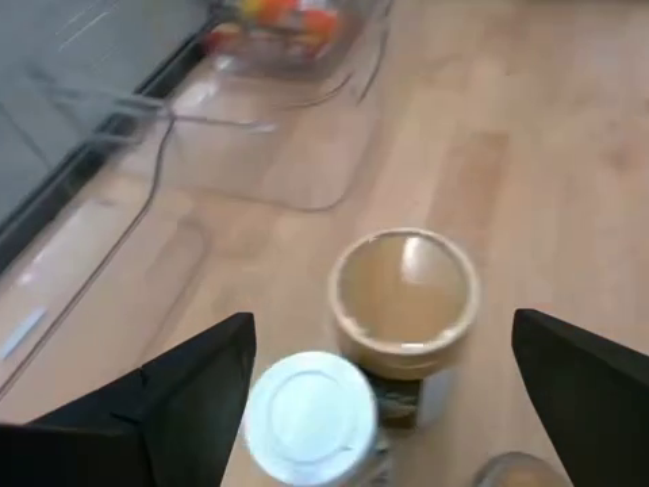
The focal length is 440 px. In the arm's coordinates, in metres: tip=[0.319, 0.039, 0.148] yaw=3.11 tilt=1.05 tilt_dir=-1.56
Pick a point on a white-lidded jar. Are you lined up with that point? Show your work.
White-lidded jar: pixel (308, 414)
Where the gripper would land, going straight down: (380, 393)
Gap right in the picture ≈ -0.023 m
Gap up in the picture ≈ -0.006 m
Picture right, in the arm's axes = (cos(yaw), sin(yaw)) = (cos(3.11), sin(3.11)) = (-1.000, 0.032)
Picture up, in the arm's axes = (-sin(yaw), cos(yaw)) = (-0.032, -1.000)
Move = gap right × picture right + gap up × picture up = -0.023 × (-1.000, 0.032) + (-0.006) × (-0.032, -1.000) = (0.023, 0.005) m
Goal = tip + move = (0.319, 0.039) + (0.023, 0.005) = (0.342, 0.044) m
Length of the move = √(0.023² + 0.005²) = 0.024 m
Lined up (within 0.02 m)? 0.024 ≥ 0.02, so no
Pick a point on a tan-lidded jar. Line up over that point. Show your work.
Tan-lidded jar: pixel (403, 300)
Where the gripper would land, going straight down: (380, 393)
Gap right in the picture ≈ 0.012 m
Gap up in the picture ≈ 0.041 m
Picture right, in the arm's axes = (cos(yaw), sin(yaw)) = (cos(3.11), sin(3.11)) = (-1.000, 0.032)
Picture up, in the arm's axes = (-sin(yaw), cos(yaw)) = (-0.032, -1.000)
Move = gap right × picture right + gap up × picture up = 0.012 × (-1.000, 0.032) + 0.041 × (-0.032, -1.000) = (-0.013, -0.041) m
Goal = tip + move = (0.319, 0.039) + (-0.013, -0.041) = (0.306, -0.002) m
Length of the move = √((-0.013)² + (-0.041)²) = 0.043 m
Lined up already (within 0.02 m)? 0.043 ≥ 0.02, so no
